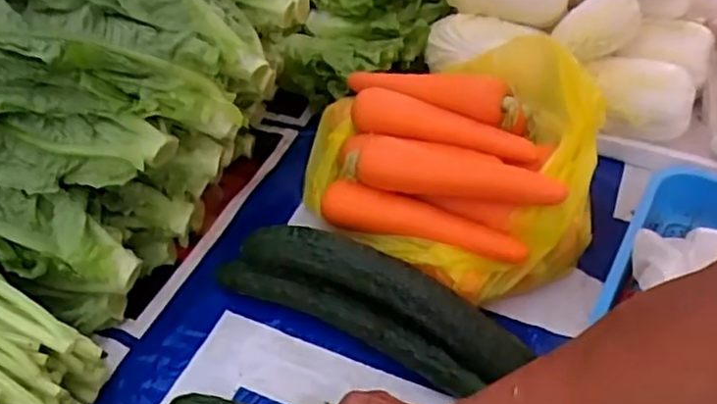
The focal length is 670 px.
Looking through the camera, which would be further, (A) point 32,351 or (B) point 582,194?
(B) point 582,194

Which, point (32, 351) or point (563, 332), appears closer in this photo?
point (32, 351)

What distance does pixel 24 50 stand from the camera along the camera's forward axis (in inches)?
22.49

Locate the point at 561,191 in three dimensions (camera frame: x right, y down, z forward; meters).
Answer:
(0.189, -0.010, 0.617)

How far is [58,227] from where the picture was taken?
0.596 metres

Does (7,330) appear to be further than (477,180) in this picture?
No

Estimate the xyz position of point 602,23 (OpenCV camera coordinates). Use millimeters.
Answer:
(299, -219, 804)

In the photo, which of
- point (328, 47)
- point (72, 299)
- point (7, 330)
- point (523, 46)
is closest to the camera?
point (7, 330)

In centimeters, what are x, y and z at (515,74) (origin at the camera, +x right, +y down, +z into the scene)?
(18.4, -15.0, 77.5)

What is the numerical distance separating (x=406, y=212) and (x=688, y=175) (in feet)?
1.056

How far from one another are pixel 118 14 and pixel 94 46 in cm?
5.2

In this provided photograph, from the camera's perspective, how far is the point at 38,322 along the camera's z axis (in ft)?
1.770

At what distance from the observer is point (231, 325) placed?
0.676m

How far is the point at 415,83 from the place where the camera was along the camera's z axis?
742mm

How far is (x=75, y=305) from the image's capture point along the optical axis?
0.634 metres

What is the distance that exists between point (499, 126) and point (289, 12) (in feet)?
0.840

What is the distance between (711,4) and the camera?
1.039 meters

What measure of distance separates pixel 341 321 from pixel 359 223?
105 mm

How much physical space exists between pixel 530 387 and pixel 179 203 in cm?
40.6

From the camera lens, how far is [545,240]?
0.646 m

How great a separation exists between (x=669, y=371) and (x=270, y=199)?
0.507 metres

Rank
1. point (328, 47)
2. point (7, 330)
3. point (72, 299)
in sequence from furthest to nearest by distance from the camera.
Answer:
point (328, 47) → point (72, 299) → point (7, 330)

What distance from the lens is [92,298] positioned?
633 mm
